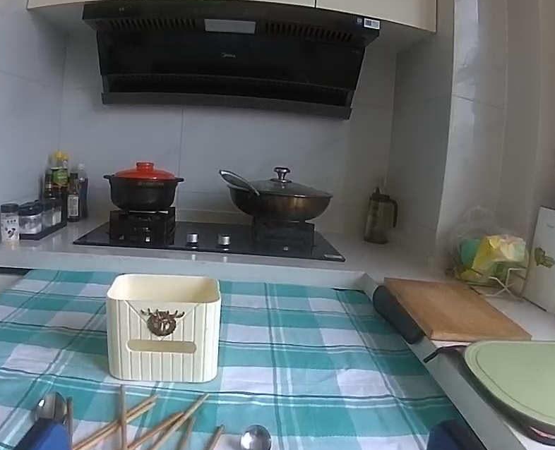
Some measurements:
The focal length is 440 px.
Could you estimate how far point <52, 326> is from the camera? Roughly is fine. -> about 717 millimetres
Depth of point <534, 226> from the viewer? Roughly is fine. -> about 1024 millimetres
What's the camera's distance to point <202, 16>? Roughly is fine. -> about 1195 millimetres
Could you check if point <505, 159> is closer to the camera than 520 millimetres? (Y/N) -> N
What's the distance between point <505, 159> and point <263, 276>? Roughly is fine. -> about 786 millimetres
